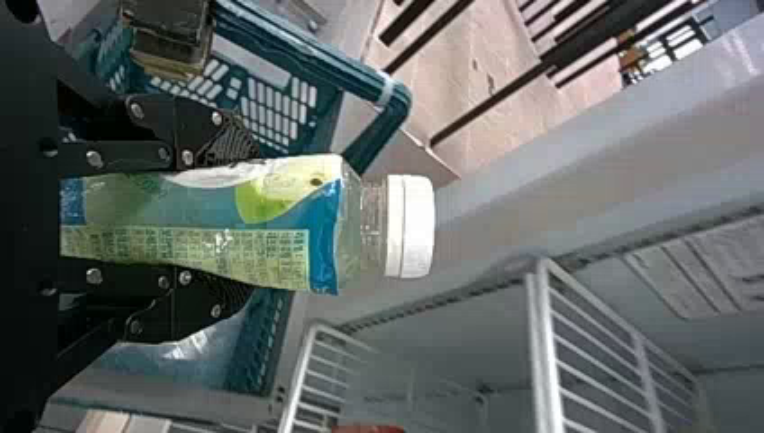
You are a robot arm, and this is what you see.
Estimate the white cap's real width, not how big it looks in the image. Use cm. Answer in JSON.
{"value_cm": 1.7}
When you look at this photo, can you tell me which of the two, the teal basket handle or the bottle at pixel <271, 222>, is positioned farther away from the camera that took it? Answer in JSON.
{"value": "teal basket handle"}
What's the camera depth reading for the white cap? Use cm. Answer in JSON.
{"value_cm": 15.2}
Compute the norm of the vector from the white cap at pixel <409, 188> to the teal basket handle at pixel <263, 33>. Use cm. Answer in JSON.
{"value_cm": 10.5}
